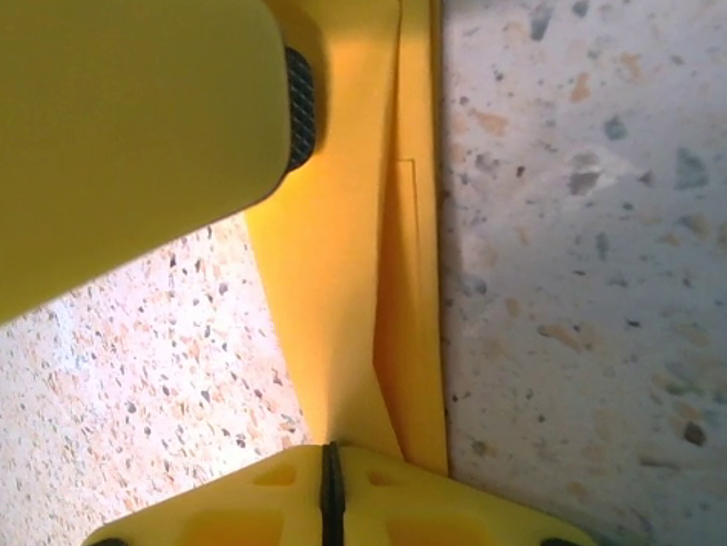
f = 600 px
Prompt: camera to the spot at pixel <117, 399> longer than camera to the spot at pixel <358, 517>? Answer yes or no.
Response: Yes.

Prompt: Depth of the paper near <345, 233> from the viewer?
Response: 8.1 cm.

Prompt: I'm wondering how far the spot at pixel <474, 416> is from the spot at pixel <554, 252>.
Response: 2.5 cm.

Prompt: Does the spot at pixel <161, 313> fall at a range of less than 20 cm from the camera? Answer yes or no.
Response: Yes.

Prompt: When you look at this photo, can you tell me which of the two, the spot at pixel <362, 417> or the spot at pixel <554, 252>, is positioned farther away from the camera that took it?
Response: The spot at pixel <362, 417>.

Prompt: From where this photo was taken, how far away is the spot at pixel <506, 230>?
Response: 7.0 cm.

